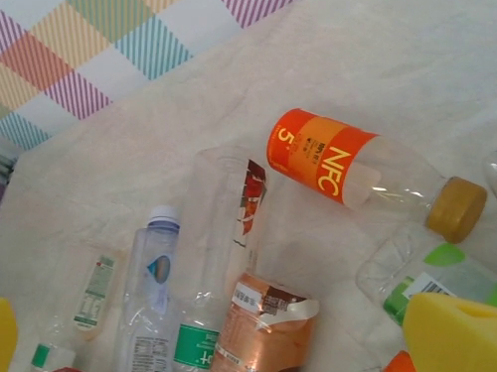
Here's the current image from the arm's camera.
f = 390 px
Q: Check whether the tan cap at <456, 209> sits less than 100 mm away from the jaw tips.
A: no
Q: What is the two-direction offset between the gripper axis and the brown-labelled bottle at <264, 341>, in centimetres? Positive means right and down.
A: (3.8, 13.3)
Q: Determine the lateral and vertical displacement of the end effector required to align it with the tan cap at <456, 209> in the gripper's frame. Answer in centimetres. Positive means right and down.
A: (14.9, 5.0)
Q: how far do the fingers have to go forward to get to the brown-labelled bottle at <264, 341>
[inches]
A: 4.1
